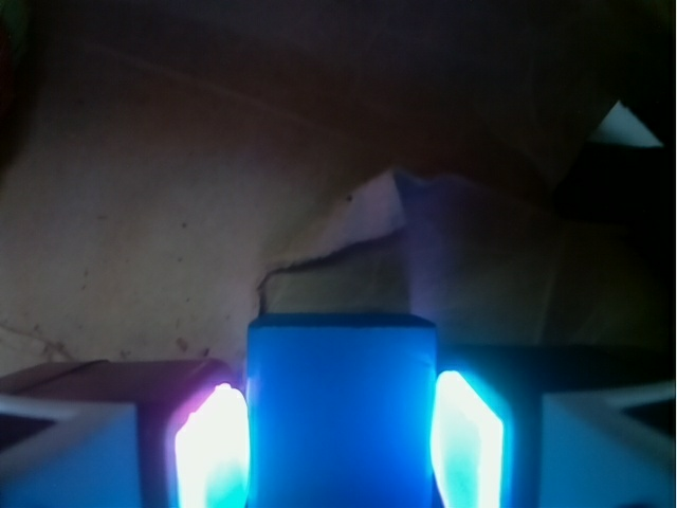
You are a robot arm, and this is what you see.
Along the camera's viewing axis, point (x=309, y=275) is seven centimetres out.
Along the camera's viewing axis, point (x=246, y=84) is seven centimetres out.
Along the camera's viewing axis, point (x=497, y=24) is seven centimetres out.
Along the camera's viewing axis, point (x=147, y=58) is seven centimetres out.
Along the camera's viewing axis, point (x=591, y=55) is seven centimetres out.
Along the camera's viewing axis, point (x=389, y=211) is seven centimetres out.
